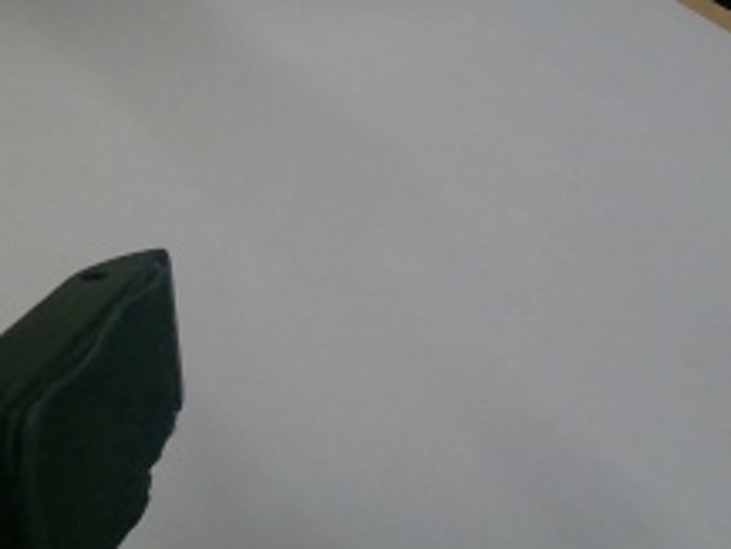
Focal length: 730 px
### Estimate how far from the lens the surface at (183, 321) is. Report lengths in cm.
17.9

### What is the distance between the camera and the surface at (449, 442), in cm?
17.0

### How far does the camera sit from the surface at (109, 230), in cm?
19.4

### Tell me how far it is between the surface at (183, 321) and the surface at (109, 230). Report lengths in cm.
3.6

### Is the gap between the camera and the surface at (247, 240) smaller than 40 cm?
Yep.

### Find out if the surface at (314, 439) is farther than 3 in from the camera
Yep.

